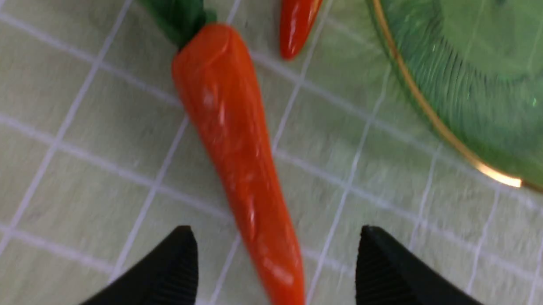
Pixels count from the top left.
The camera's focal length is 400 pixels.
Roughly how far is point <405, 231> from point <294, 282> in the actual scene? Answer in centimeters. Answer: about 8.0 centimeters
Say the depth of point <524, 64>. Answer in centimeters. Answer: about 27.0 centimeters
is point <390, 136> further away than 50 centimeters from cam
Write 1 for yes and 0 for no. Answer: 0
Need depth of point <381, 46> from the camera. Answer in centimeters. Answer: about 23.8 centimeters
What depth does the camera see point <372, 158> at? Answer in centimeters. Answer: about 22.9 centimeters
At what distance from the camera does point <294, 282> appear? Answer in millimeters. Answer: about 190 millimeters
